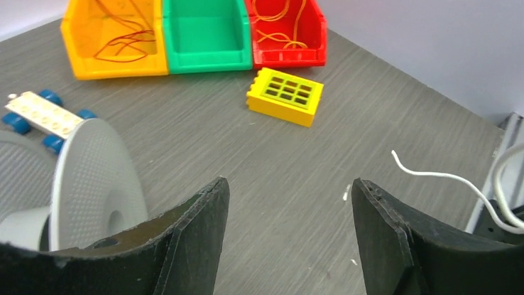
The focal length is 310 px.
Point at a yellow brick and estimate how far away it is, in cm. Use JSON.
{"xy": [282, 94], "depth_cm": 44.5}
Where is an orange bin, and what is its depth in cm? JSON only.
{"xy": [111, 27], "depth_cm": 50.5}
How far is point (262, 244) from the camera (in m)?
0.353
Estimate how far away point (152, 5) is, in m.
0.503
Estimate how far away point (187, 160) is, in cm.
39.8
